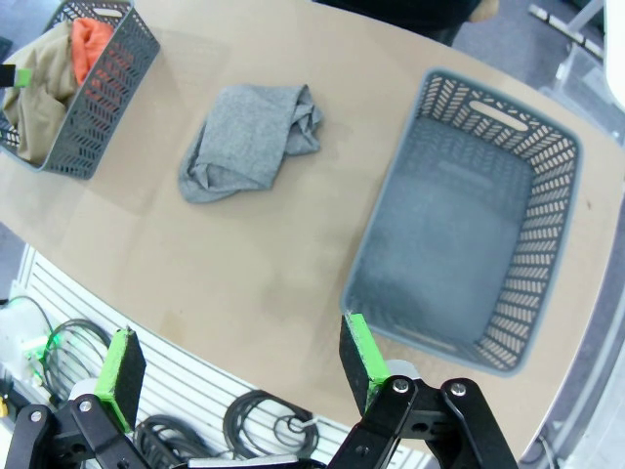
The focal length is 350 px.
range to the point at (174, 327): 19.6 inches
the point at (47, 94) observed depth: 15.3 inches
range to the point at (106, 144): 20.7 inches
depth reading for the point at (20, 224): 21.5 inches
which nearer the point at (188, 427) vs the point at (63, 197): the point at (63, 197)
